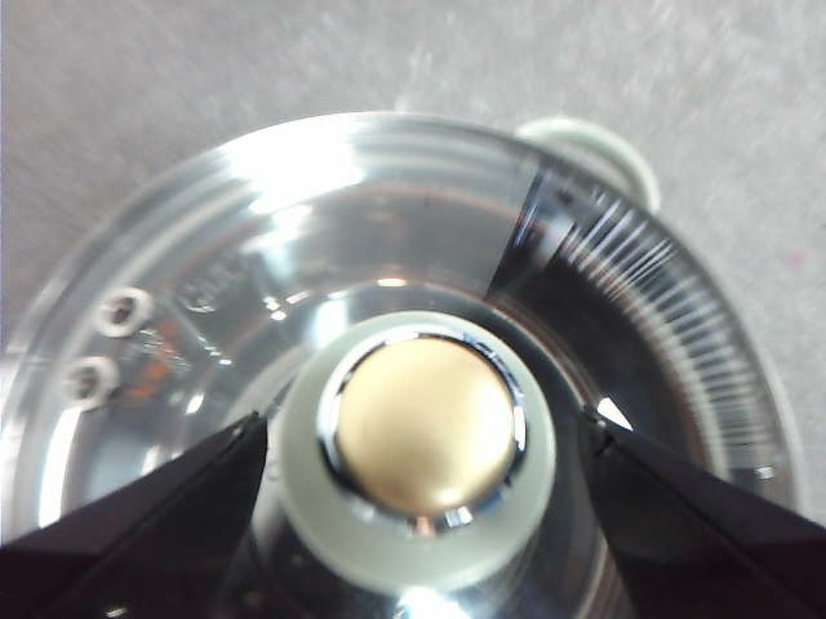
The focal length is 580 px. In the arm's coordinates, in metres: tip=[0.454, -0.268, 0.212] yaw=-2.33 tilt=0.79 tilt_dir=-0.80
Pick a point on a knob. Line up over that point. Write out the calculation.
Knob: pixel (420, 445)
Going straight down, the gripper lands at: (421, 428)
Gap right in the image ≈ -0.001 m
Gap up in the image ≈ -0.004 m
Image right, in the arm's axes = (cos(yaw), sin(yaw)) = (cos(-2.33), sin(-2.33)) = (-0.688, -0.725)
Image up, in the arm's axes = (-sin(yaw), cos(yaw)) = (0.725, -0.688)
Move = gap right · image right + gap up · image up = -0.001 · (-0.688, -0.725) + (-0.004) · (0.725, -0.688) = (-0.002, 0.003) m
Goal = tip + move = (0.454, -0.268) + (-0.002, 0.003) = (0.452, -0.265) m
Length of the move = √((-0.002)² + 0.003²) = 0.004 m
Lined up already (within 0.02 m)? 0.004 < 0.02, so yes
